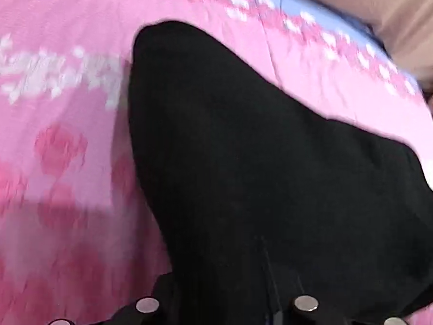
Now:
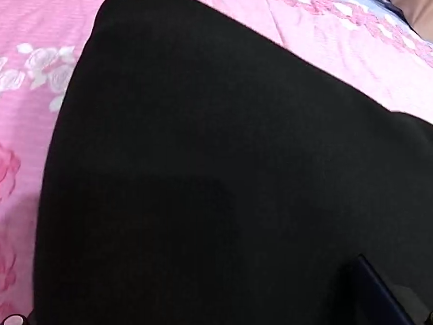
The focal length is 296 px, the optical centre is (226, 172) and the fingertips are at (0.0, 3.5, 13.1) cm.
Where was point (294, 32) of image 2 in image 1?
[284, 63]
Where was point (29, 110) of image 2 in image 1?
[89, 106]
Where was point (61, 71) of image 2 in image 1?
[111, 78]
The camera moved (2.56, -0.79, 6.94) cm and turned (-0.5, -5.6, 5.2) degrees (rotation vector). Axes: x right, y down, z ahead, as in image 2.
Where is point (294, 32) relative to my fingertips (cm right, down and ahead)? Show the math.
Match in image 1: (284, 63)
Lens distortion: too large to triangulate
Estimated depth ≈ 28.6 cm
Right of the camera ≈ 7.3 cm
Down from the camera ≈ -15.0 cm
Offset = (right, down, depth) − fingertips = (7.3, -15.0, 28.6) − (0.0, 3.5, 13.1) = (7.3, -18.5, 15.5) cm
Between the fingers? no
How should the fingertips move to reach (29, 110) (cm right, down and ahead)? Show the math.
Match in image 1: (89, 106)
Lens distortion: too large to triangulate
Estimated depth ≈ 13.5 cm
Right of the camera ≈ -10.9 cm
Down from the camera ≈ -3.5 cm
Offset = (right, down, depth) − fingertips = (-10.9, -3.5, 13.5) − (0.0, 3.5, 13.1) = (-10.9, -7.0, 0.4) cm
Between the fingers? no
